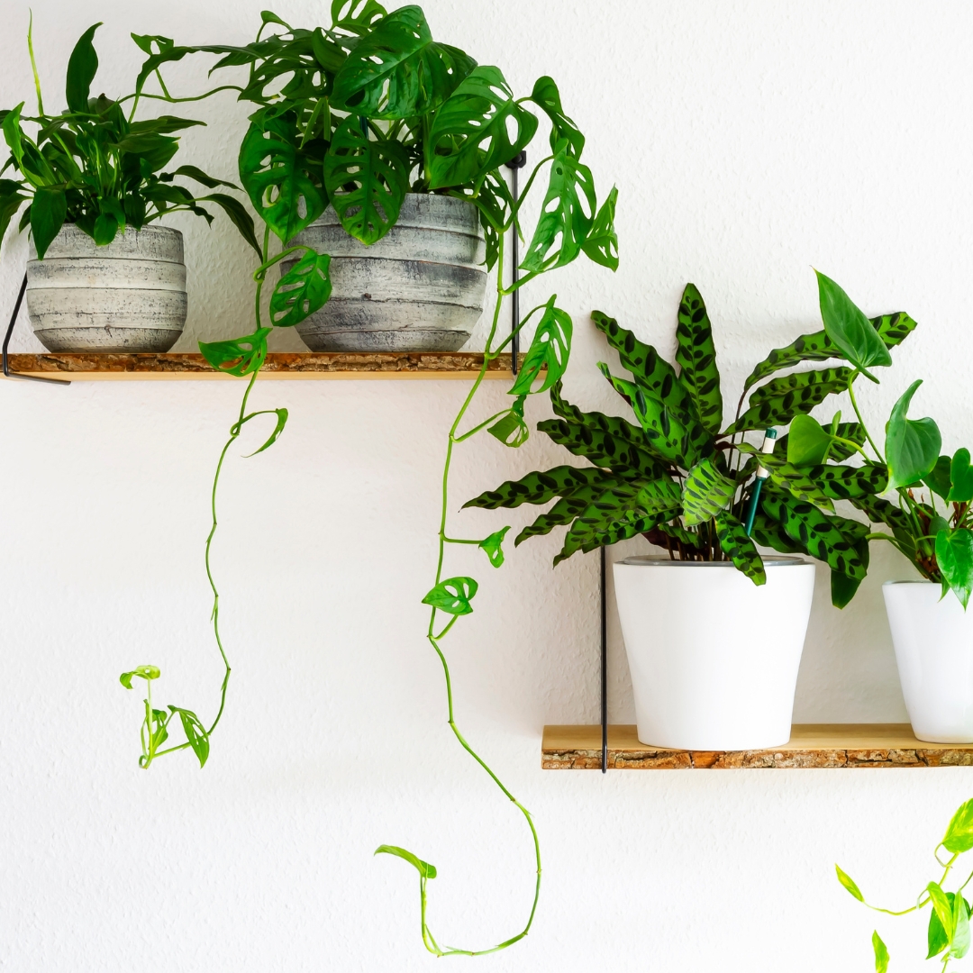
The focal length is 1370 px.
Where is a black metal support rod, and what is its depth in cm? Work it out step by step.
Pixel: (604, 659)
Edge pixels: (604, 544), (604, 773)
Size in pixels = 773 - 544 = 229 px
True size ~ 21.7 cm
Depth = focal length * true size / size in pixels = 1370 * 21.7 / 229 = 129.8 cm
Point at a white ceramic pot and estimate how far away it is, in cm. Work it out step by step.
Pixel: (713, 650)
Edge pixels: (689, 561), (741, 749)
Size in pixels = sqrt((741 - 689)**2 + (749 - 561)**2) = 195 px
True size ~ 17.4 cm
Depth = focal length * true size / size in pixels = 1370 * 17.4 / 195 = 122.2 cm
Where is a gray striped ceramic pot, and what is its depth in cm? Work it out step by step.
Pixel: (402, 281)
Edge pixels: (295, 330), (485, 241)
Size in pixels = sqrt((485 - 295)**2 + (330 - 241)**2) = 210 px
True size ~ 18.8 cm
Depth = focal length * true size / size in pixels = 1370 * 18.8 / 210 = 122.6 cm
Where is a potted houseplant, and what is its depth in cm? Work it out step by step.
Pixel: (713, 518)
Edge pixels: (692, 747), (695, 289)
Size in pixels = sqrt((695 - 692)**2 + (747 - 289)**2) = 458 px
True size ~ 41.3 cm
Depth = focal length * true size / size in pixels = 1370 * 41.3 / 458 = 123.5 cm
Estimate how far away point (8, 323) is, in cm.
138.0
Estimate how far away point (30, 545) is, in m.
1.39
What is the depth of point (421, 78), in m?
1.14
